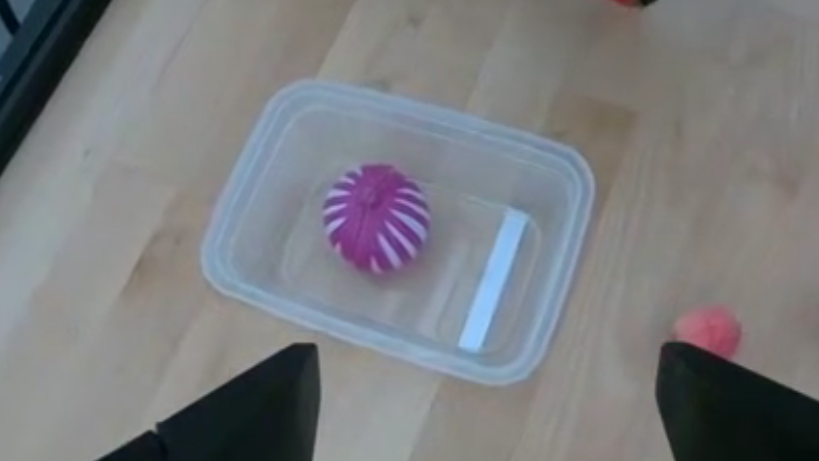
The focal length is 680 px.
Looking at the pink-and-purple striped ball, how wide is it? 0.055 meters
